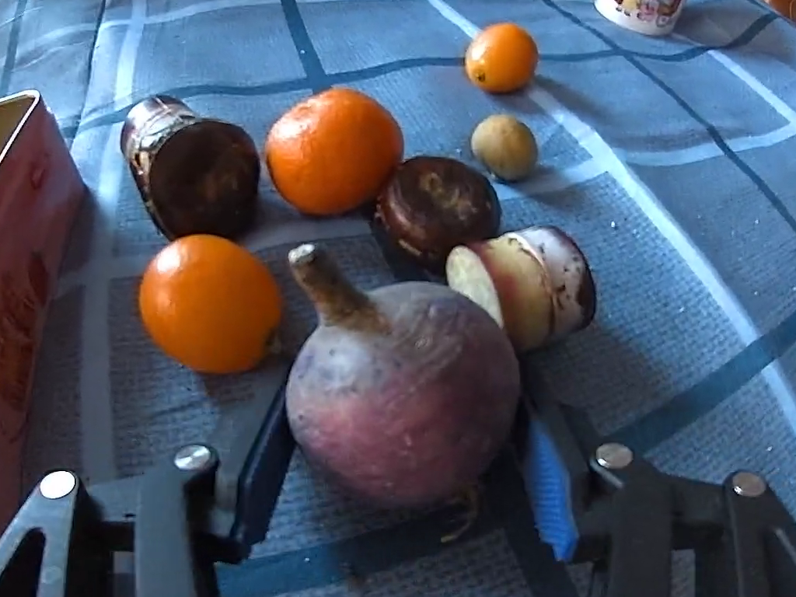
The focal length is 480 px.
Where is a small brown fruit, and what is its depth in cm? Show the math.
Pixel: (503, 148)
Edges: (480, 122), (531, 173)
Size in the image = sqrt((531 - 480)^2 + (173 - 122)^2) = 72 px
Real size: about 2.9 cm
Distance from the camera = focal length * real size / size in the image = 480 * 2.9 / 72 = 19.3 cm
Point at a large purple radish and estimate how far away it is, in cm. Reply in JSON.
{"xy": [404, 389], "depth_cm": 7.8}
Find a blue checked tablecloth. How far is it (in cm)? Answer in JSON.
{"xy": [689, 195], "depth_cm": 19.1}
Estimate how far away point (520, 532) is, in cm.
10.0
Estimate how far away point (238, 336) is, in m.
0.112
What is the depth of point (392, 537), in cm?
9.9
